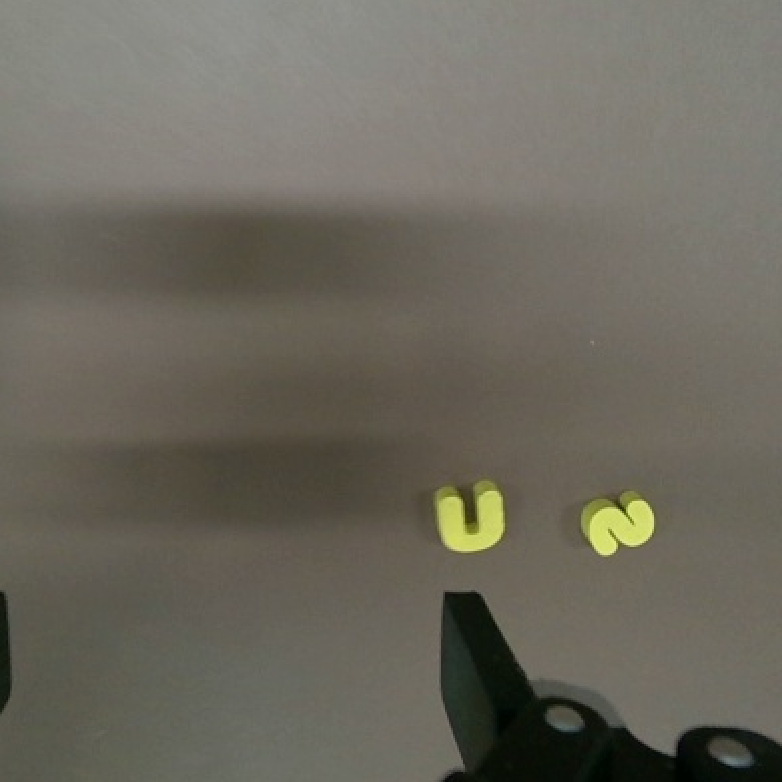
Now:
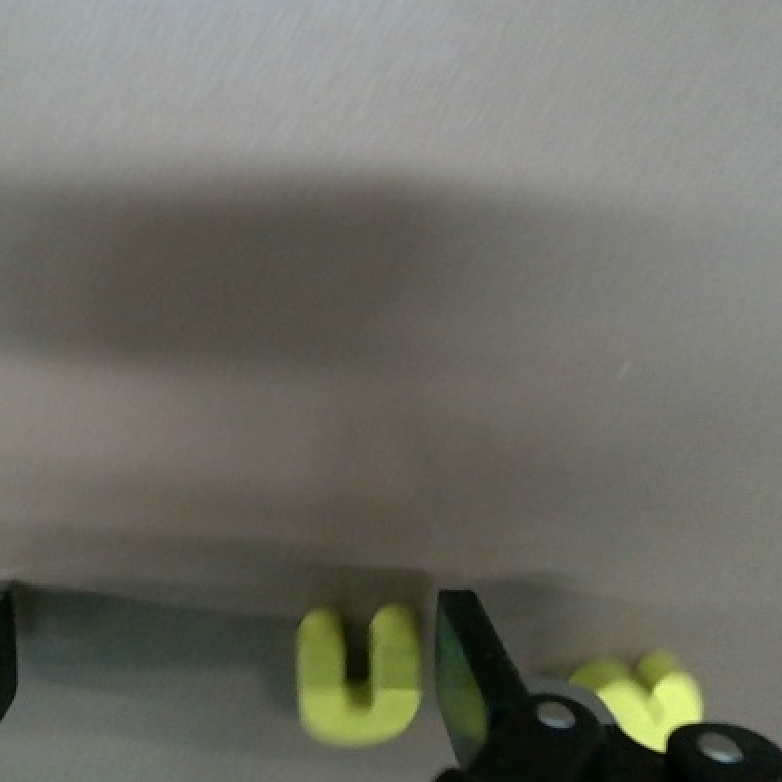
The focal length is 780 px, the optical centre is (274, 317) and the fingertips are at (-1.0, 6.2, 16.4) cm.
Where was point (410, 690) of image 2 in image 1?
[498, 520]
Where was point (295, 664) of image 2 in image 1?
[435, 514]
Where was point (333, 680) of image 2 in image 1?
[459, 522]
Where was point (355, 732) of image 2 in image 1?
[471, 544]
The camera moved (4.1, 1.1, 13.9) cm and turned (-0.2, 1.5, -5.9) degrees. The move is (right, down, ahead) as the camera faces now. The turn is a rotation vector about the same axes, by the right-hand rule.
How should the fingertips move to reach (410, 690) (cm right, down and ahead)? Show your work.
In image 1: (498, 520)
Lens distortion: small
Without the rotation = (498, 520) rotated by (0.2, -1.5, 5.9) degrees = (454, 536)
Shift in y = 536 − 690 = -154 px
Pixels from centre = 536 − 317 = 219 px
Depth = (focal length × move down − pixels from centre × move ahead) / shift = (780 × 1.1 − 219 × 13.9) / (-154) = (858 − 3044.1) / (-154) = -2186.1 / (-154) = 14.2 cm
Right of the camera = (x − centre x) × depth / focal length = (410 − 274) × 14.2 / 780 = 2.5 cm
Down from the camera = (y − centre y) × depth / focal length = (690 − 317) × 14.2 / 780 = 6.8 cm
From the fingertips = (right, down, depth) − fingertips = (2.5, 6.8, 14.2) − (-1.0, 6.2, 16.4) = (3.5, 0.6, -2.2) cm
Between the fingers? maybe
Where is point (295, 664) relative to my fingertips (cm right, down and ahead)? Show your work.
In image 1: (435, 514)
Lens distortion: small
Without the rotation = (435, 514) rotated by (0.2, -1.5, 5.9) degrees = (393, 525)
Shift in y = 525 − 664 = -139 px
Pixels from centre = 525 − 317 = 208 px
Depth = (focal length × move down − pixels from centre × move ahead) / shift = (780 × 1.1 − 208 × 13.9) / (-139) = (858 − 2891.2) / (-139) = -2033.2 / (-139) = 14.6 cm
Right of the camera = (x − centre x) × depth / focal length = (295 − 274) × 14.6 / 780 = 0.4 cm
Down from the camera = (y − centre y) × depth / focal length = (664 − 317) × 14.6 / 780 = 6.5 cm
From the fingertips = (right, down, depth) − fingertips = (0.4, 6.5, 14.6) − (-1.0, 6.2, 16.4) = (1.4, 0.3, -1.8) cm
Between the fingers? yes
